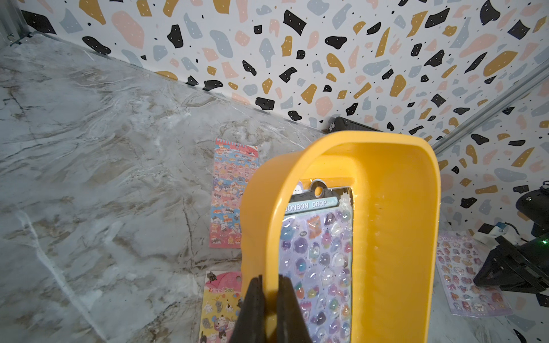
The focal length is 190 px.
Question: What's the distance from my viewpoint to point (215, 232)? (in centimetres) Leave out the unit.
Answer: 30

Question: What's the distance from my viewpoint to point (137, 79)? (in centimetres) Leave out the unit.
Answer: 41

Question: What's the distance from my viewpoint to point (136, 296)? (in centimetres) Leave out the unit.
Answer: 22

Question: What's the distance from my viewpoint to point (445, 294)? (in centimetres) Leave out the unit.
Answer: 43

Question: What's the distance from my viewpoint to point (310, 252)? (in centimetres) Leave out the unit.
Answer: 16

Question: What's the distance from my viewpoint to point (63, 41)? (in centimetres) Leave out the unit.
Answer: 39

